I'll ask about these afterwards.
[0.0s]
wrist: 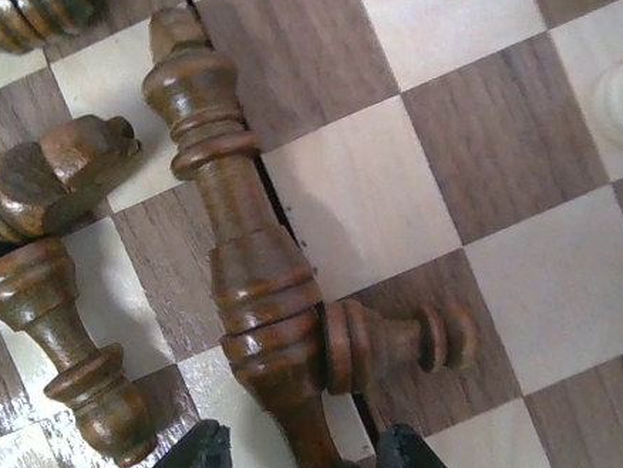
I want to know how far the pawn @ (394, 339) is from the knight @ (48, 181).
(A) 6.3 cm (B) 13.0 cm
A
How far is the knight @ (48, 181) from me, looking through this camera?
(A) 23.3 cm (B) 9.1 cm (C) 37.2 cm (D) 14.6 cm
B
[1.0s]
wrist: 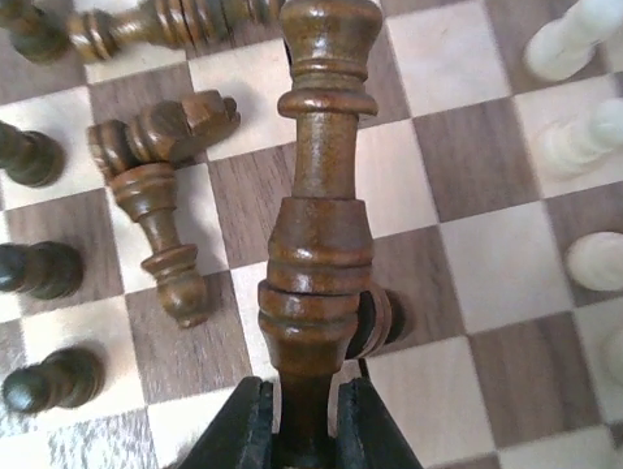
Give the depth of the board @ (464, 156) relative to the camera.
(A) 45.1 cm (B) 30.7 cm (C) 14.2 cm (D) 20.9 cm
C
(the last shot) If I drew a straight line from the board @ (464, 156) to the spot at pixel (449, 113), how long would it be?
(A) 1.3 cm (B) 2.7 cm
A
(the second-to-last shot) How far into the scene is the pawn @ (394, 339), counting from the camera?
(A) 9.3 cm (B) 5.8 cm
A
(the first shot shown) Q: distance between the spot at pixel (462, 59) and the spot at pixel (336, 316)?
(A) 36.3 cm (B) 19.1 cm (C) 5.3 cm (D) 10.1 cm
C
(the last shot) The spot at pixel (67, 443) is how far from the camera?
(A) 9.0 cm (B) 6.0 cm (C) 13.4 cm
C
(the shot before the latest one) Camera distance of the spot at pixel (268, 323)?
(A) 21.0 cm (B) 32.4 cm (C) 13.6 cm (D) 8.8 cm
D
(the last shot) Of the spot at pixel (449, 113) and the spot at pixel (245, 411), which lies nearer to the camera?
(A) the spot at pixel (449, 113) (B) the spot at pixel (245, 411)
B
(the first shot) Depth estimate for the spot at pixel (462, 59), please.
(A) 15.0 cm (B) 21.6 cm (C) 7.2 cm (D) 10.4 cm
D
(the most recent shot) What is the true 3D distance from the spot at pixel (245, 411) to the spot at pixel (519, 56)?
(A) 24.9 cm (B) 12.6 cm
B
